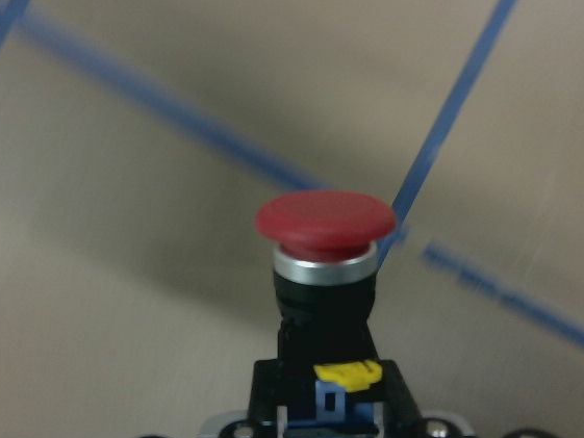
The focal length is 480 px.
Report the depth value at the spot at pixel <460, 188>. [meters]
0.279
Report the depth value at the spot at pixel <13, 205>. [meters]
0.261
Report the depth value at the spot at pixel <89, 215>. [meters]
0.263
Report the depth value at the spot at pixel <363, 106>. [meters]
0.279
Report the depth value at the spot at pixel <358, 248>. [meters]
0.124
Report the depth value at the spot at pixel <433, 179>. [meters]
0.278
